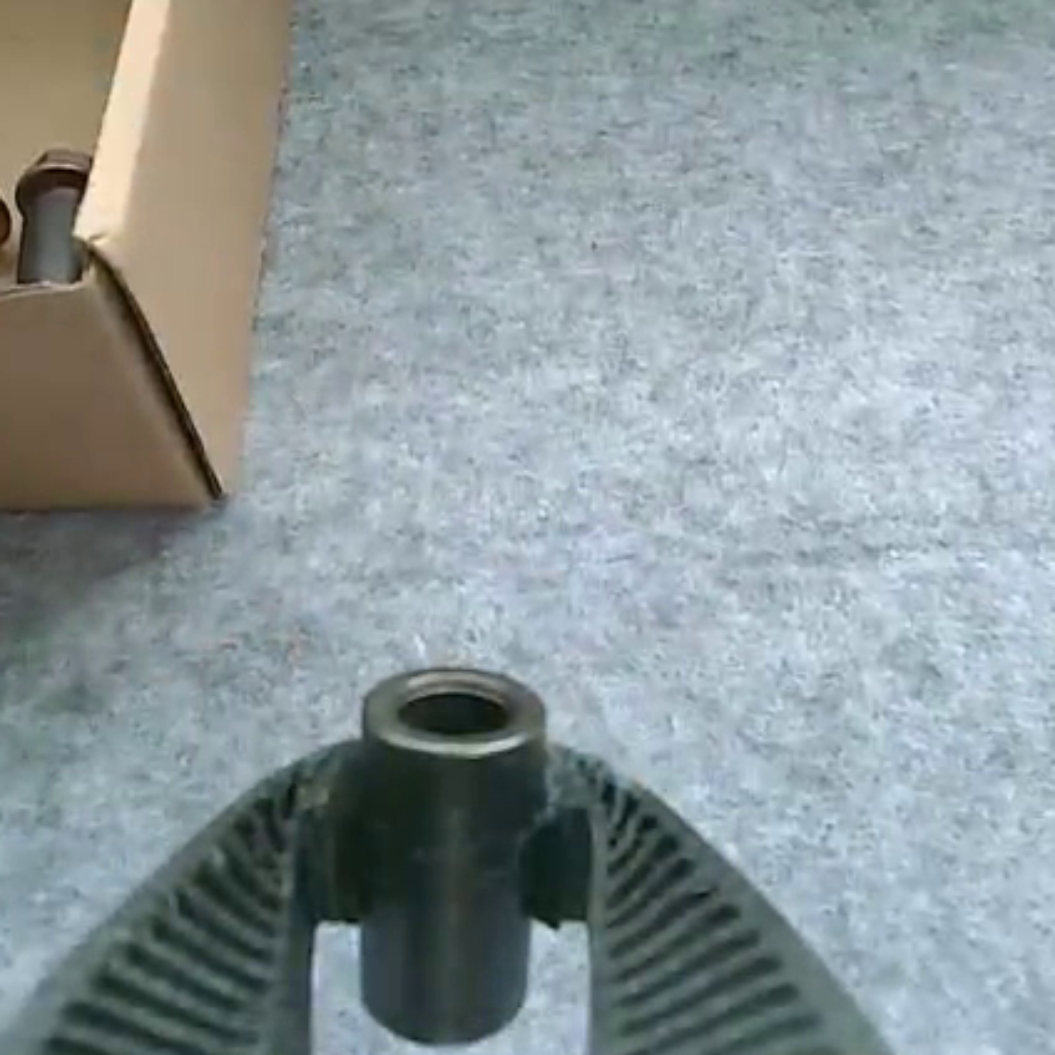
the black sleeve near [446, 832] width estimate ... 0.8 inches.
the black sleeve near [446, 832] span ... 1.5 inches.
